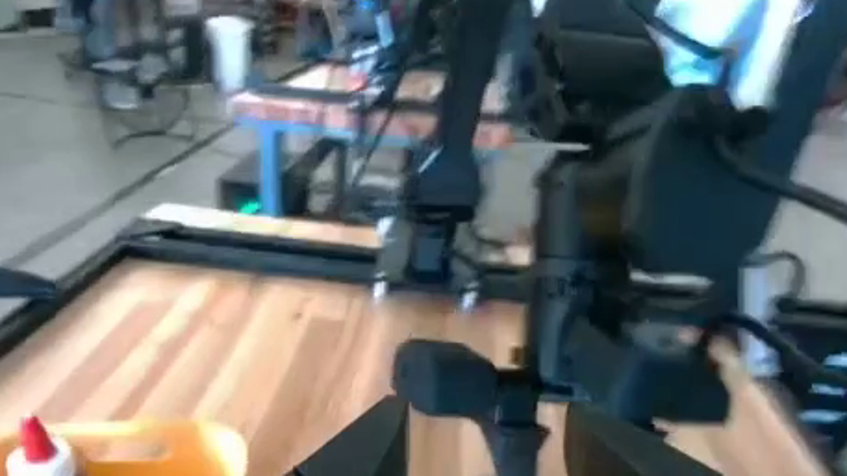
Measured from the fingertips in the gripper frame, the orange tray at <167, 467> lies 180 mm left, 149 mm down and 216 mm forward.
The red-capped bottle at <43, 469> is located 296 mm from the end effector's fingertips.
